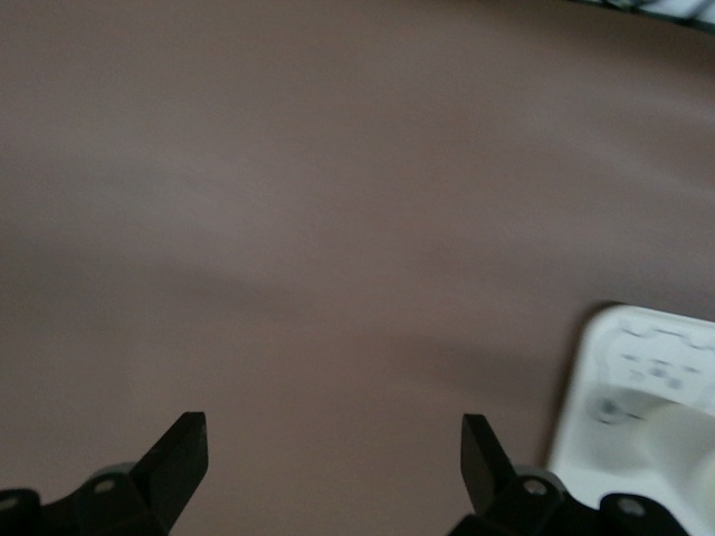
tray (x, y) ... (641, 391)
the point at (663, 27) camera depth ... 33.9 cm
